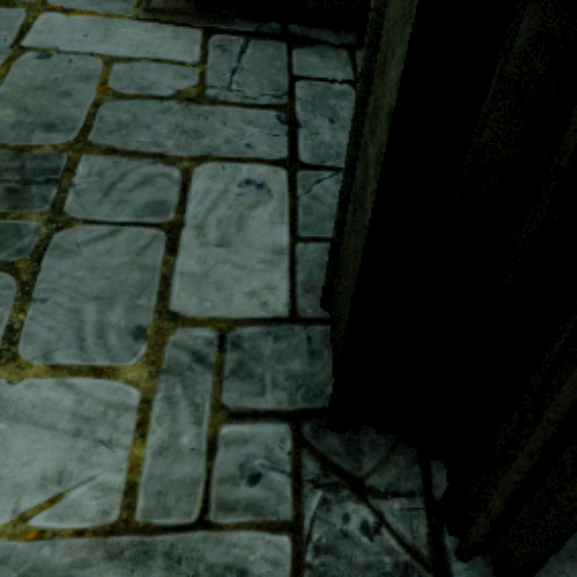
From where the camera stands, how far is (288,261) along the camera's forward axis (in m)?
2.81

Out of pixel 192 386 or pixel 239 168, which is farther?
pixel 239 168

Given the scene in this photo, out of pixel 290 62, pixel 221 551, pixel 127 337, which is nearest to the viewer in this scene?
pixel 221 551

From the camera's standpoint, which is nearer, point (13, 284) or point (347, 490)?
point (347, 490)

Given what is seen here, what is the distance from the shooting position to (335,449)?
2.29 m

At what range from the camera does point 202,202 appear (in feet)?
9.83

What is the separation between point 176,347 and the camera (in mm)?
2510

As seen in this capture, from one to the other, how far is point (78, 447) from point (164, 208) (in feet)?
3.58

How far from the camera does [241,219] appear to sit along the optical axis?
2.94m

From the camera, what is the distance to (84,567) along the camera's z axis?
2052 millimetres

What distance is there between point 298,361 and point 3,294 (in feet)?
3.58

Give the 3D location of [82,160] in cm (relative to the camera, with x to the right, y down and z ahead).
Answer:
(-89, -60, 312)

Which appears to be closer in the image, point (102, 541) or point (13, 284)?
point (102, 541)

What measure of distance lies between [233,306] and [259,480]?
70cm

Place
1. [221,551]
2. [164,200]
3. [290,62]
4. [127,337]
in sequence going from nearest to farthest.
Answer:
1. [221,551]
2. [127,337]
3. [164,200]
4. [290,62]

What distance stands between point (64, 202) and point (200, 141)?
0.69m

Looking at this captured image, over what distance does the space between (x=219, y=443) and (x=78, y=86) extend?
2.11 meters

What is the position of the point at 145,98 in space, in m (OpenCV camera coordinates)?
(-0.70, -1.00, 3.47)

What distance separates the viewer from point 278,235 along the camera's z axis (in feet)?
9.49

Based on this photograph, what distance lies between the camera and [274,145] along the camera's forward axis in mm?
3305

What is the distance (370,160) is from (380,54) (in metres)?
0.30

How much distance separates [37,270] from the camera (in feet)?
8.89

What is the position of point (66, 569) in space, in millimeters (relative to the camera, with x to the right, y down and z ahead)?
(-569, 742, 2047)
